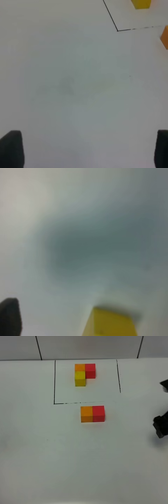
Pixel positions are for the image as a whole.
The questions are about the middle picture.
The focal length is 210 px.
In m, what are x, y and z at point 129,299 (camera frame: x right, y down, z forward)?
(0.043, 0.045, 0.200)

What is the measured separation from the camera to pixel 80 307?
201 millimetres

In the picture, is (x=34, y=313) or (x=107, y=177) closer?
(x=107, y=177)

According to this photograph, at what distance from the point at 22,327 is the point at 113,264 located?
0.343 feet

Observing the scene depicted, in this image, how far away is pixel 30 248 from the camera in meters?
0.180

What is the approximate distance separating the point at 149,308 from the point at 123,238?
2.97 inches

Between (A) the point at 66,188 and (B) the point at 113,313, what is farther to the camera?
(B) the point at 113,313

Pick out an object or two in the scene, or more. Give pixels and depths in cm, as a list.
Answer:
- yellow cube [110,323]: 19.7 cm

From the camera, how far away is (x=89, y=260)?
7.31 inches

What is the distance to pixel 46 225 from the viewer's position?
0.174 meters

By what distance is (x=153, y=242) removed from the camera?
182 millimetres

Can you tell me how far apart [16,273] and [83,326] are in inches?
3.24

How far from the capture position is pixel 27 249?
0.593 ft

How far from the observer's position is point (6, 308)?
0.341 feet

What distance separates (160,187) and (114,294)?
10.0 cm

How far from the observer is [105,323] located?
195 millimetres

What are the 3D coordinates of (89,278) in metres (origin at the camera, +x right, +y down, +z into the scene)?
(0.005, 0.023, 0.192)
